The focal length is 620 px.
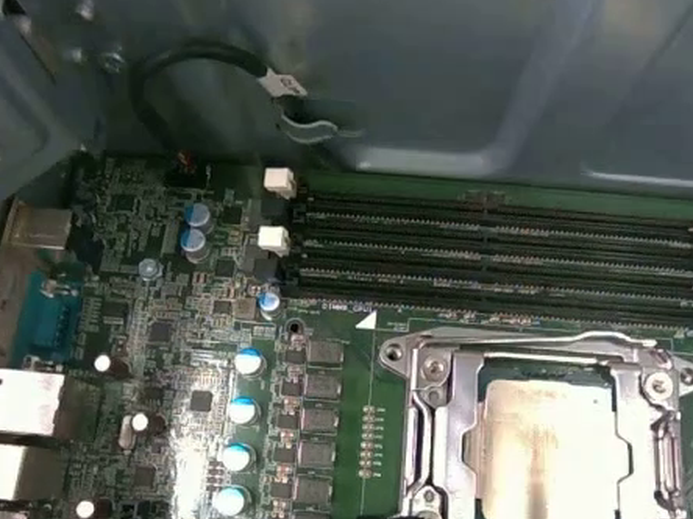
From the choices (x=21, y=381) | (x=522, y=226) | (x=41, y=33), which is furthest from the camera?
(x=522, y=226)

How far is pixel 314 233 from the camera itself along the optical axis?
20.4cm

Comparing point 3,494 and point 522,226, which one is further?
point 522,226

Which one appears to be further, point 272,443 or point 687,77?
point 272,443

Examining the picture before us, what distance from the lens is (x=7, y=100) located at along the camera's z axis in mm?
141

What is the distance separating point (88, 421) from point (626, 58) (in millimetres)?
180

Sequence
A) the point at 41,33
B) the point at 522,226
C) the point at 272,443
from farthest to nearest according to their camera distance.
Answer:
the point at 522,226, the point at 272,443, the point at 41,33

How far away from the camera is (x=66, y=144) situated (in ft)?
0.54

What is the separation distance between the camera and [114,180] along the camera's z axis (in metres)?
0.21

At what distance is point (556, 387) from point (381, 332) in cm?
5.6

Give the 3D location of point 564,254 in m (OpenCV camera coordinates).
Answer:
(0.072, -0.001, 0.204)

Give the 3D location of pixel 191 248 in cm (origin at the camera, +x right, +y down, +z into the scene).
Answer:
(-4.9, -0.3, 19.8)

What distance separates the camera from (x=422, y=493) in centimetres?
17.8

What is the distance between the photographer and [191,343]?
0.643ft

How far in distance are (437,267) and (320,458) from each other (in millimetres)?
71

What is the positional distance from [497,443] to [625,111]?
0.333ft

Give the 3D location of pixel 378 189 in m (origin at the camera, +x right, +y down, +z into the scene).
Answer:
(0.011, -0.024, 0.214)

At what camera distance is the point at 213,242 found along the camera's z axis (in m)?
0.21

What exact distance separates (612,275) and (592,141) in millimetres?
44

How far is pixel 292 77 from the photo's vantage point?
6.98 inches

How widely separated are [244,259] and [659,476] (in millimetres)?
144

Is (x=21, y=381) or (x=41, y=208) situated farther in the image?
(x=41, y=208)

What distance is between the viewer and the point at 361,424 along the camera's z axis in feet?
0.61
